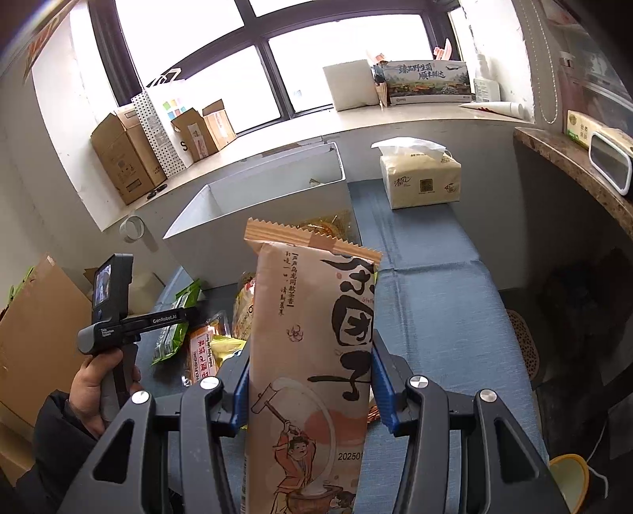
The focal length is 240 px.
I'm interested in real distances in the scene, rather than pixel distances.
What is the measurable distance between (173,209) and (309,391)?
0.71 m

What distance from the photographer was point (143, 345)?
346 millimetres

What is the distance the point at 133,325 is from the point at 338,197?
0.28 m

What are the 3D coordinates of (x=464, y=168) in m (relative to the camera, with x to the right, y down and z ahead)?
(0.356, -0.247, 0.448)

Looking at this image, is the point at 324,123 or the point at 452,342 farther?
the point at 324,123

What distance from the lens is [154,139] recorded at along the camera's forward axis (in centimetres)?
68.9

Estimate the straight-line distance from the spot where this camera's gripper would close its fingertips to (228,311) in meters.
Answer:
0.25

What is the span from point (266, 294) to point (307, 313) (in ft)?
0.06

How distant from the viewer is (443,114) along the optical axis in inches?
16.67

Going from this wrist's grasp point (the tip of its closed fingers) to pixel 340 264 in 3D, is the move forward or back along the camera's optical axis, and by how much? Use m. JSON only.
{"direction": "back", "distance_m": 0.032}

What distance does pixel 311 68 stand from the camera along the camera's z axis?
0.75 m

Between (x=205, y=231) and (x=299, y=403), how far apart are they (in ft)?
0.97

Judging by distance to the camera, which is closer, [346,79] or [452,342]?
[452,342]

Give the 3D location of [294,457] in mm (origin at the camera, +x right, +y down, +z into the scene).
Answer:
(-7, 71, 75)

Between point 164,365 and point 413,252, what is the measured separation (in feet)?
1.32

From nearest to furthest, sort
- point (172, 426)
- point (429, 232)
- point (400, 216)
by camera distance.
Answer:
point (172, 426) < point (429, 232) < point (400, 216)

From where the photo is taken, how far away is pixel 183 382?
27.1cm

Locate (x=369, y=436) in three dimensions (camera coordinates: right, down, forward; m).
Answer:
(0.051, 0.145, 0.177)

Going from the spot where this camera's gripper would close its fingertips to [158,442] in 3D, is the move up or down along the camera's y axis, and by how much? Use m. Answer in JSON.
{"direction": "down", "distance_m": 0.018}

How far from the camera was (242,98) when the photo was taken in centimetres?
85.1

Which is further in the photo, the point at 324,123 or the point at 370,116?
the point at 324,123

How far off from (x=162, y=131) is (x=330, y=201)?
828 mm

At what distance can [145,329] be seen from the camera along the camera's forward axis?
220 mm

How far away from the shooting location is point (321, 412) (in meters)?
0.08

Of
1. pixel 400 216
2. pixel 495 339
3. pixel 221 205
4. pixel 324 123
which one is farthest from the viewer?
pixel 324 123

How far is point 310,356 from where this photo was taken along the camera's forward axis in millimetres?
87

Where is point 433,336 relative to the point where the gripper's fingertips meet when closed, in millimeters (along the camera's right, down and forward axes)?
(126, 29, 97)
